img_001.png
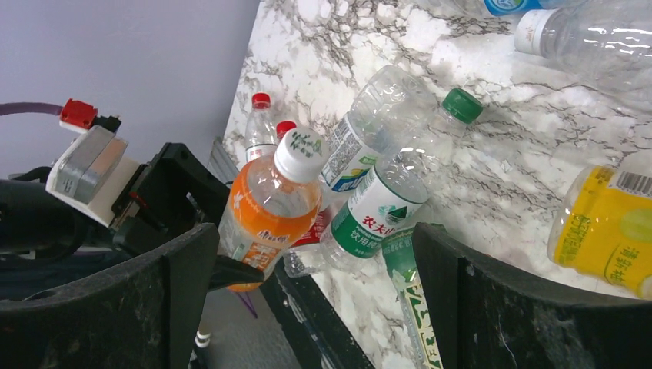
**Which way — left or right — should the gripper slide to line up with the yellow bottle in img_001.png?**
Right

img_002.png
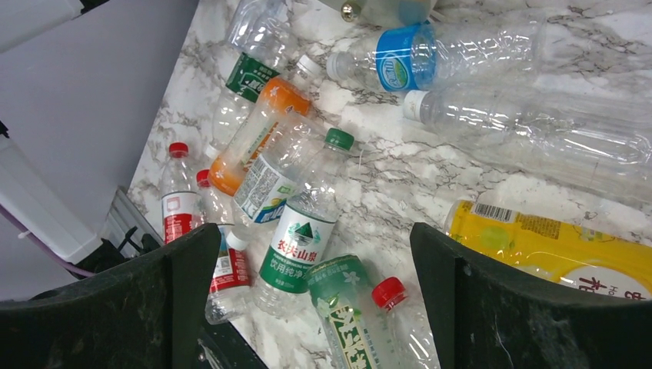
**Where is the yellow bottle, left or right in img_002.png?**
Right

